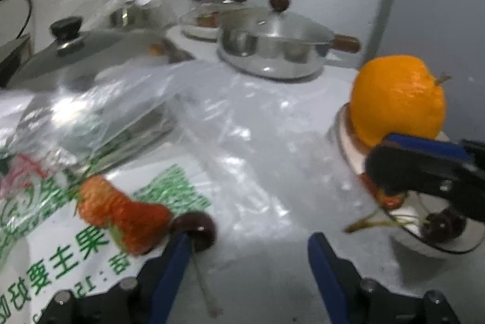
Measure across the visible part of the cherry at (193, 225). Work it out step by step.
True span ~ 2.5 cm
Opposite edges: (179, 215), (214, 242)
Span in pixels = sqrt((214 - 179)**2 + (242 - 215)**2) = 44 px
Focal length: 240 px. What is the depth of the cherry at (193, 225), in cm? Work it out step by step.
Distance from the camera = focal length * true span / span in pixels = 240 * 2.5 / 44 = 13.6 cm
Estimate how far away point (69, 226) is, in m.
0.14
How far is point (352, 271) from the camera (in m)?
0.08
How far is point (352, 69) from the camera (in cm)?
37.9
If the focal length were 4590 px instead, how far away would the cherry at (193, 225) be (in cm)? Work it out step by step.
Distance from the camera = focal length * true span / span in pixels = 4590 * 2.5 / 44 = 260.8 cm
